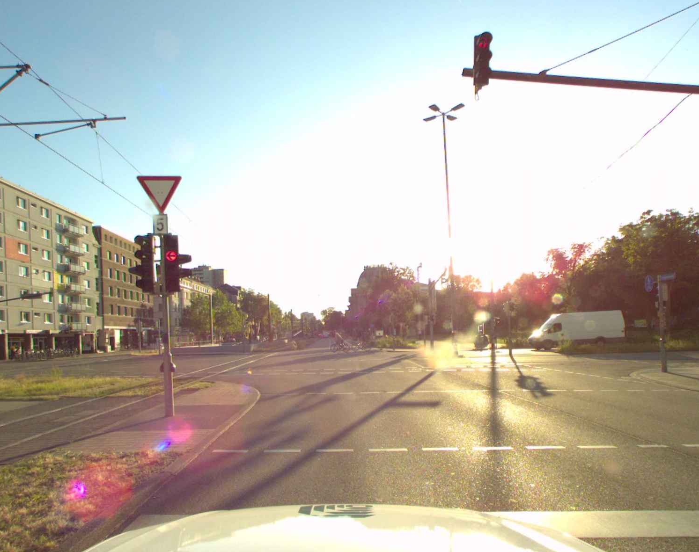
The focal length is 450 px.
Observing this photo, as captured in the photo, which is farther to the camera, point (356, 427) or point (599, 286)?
point (599, 286)

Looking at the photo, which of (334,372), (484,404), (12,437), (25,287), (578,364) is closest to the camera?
(12,437)

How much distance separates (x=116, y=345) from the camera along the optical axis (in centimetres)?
7615

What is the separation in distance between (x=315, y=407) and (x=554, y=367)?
13222 millimetres

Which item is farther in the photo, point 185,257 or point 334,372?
point 334,372

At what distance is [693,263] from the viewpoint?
44.8 meters

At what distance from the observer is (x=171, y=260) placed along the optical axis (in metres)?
8.59

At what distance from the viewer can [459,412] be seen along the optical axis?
28.0ft

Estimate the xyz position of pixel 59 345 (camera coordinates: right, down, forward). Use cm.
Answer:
(-4275, 1003, 6393)

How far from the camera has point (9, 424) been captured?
8.33 meters

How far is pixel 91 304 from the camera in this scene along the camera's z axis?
69.7 metres

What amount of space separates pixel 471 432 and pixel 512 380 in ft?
27.0

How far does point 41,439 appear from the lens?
262 inches

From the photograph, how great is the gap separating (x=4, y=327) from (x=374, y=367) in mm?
51066

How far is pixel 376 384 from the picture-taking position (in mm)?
13425

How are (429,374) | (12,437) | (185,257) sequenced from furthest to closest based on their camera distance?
(429,374), (185,257), (12,437)

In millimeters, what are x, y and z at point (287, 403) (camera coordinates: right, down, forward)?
(-1417, 2833, 9804)

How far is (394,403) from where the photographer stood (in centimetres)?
965

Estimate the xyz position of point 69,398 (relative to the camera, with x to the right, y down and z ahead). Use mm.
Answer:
(-7682, 3296, 11755)

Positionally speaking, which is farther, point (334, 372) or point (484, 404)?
point (334, 372)

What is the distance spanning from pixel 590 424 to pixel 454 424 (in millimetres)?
2156

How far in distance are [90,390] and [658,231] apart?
47.2 m

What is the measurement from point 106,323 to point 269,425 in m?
77.0
